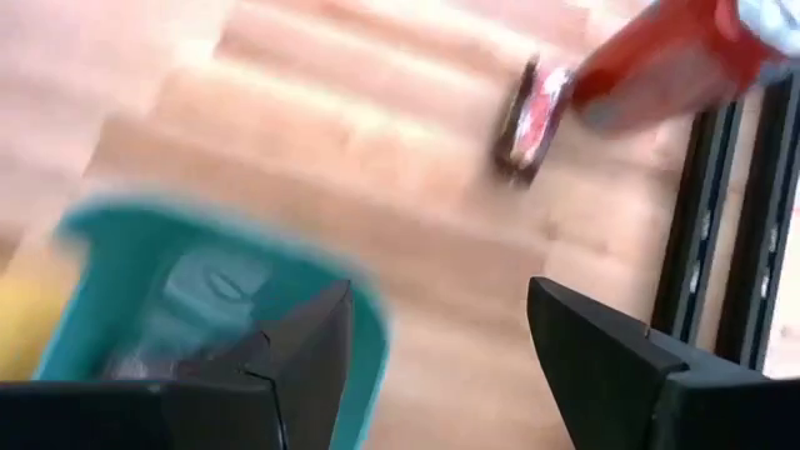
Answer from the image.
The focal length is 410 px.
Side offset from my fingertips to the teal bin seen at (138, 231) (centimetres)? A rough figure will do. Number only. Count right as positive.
-14
